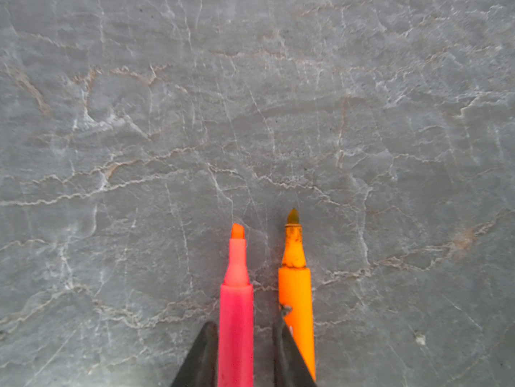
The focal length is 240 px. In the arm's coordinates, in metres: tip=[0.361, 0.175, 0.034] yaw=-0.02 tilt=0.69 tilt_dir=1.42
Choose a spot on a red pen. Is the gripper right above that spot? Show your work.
Red pen: pixel (235, 344)
Where the gripper would land: (240, 334)
Gap right in the image ≈ -0.002 m
Gap up in the image ≈ -0.003 m
Image right, in the arm's axes = (cos(yaw), sin(yaw)) = (cos(-0.02), sin(-0.02)) = (1.000, -0.020)
Image up, in the arm's axes = (-sin(yaw), cos(yaw)) = (0.020, 1.000)
Move = gap right × image right + gap up × image up = -0.002 × (1.000, -0.020) + (-0.003) × (0.020, 1.000) = (-0.002, -0.003) m
Goal = tip + move = (0.361, 0.175) + (-0.002, -0.003) = (0.359, 0.172) m
Distance to move = √((-0.002)² + (-0.003)²) = 0.004 m
Lined up (within 0.02 m)? 0.004 < 0.02, so yes
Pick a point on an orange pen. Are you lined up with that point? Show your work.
Orange pen: pixel (293, 273)
Where the gripper would land: (240, 334)
Gap right in the image ≈ 0.025 m
Gap up in the image ≈ 0.022 m
Image right, in the arm's axes = (cos(yaw), sin(yaw)) = (cos(-0.02), sin(-0.02)) = (1.000, -0.020)
Image up, in the arm's axes = (-sin(yaw), cos(yaw)) = (0.020, 1.000)
Move = gap right × image right + gap up × image up = 0.025 × (1.000, -0.020) + 0.022 × (0.020, 1.000) = (0.025, 0.021) m
Goal = tip + move = (0.361, 0.175) + (0.025, 0.021) = (0.386, 0.196) m
Distance to move = √(0.025² + 0.021²) = 0.033 m
Lined up (within 0.02 m)? 0.033 ≥ 0.02, so no
